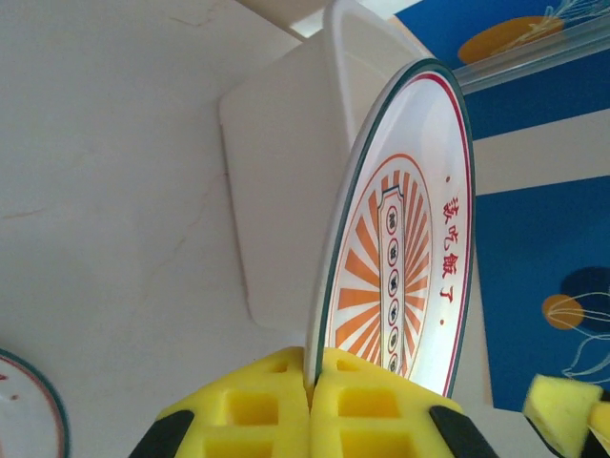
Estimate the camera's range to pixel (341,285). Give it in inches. 4.4 inches.
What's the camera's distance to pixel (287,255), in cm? 37.1 centimetres.
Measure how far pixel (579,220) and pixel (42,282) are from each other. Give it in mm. 766 millimetres.
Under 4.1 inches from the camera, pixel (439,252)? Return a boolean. False
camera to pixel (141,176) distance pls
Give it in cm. 34.7 centimetres.
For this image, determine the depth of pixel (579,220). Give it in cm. 64.3 centimetres.
